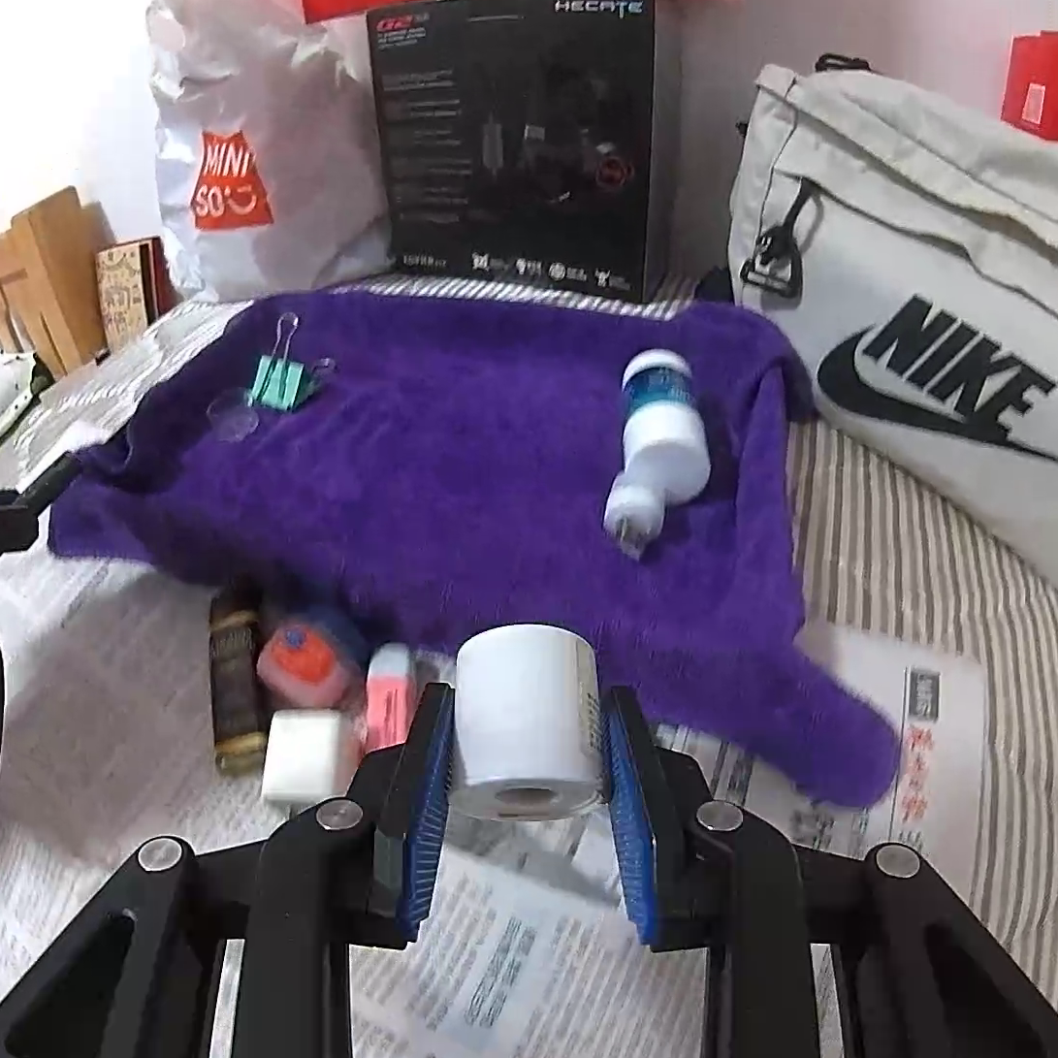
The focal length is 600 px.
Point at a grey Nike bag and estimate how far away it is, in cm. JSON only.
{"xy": [994, 308], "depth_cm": 19.1}
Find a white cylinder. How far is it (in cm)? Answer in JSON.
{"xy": [526, 685], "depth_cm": 10.5}
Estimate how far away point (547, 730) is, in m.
0.099
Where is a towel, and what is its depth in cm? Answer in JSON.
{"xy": [433, 496], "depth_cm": 26.3}
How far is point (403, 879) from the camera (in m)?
0.070
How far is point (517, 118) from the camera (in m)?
0.328
